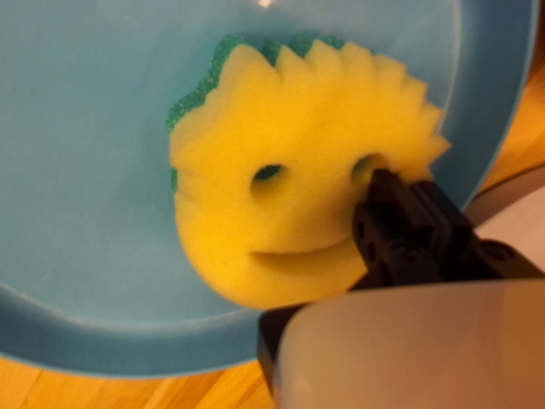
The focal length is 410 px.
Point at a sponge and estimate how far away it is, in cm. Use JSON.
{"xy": [312, 210], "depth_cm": 15.0}
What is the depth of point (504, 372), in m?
0.06
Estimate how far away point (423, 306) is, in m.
0.07
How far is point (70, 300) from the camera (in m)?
0.19
